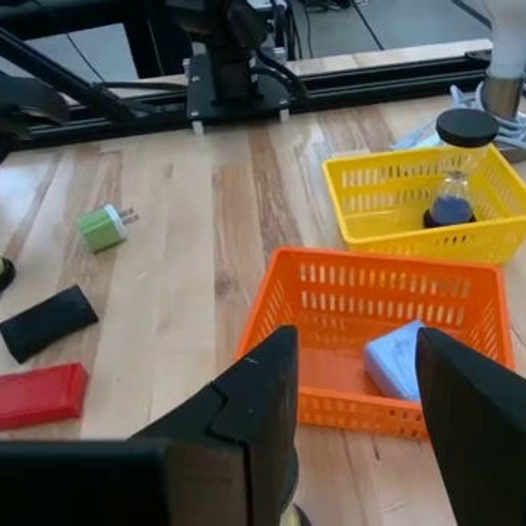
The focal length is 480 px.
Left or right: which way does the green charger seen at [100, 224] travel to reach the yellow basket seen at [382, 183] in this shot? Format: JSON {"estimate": "right"}
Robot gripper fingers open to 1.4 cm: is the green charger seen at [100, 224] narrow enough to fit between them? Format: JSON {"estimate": false}
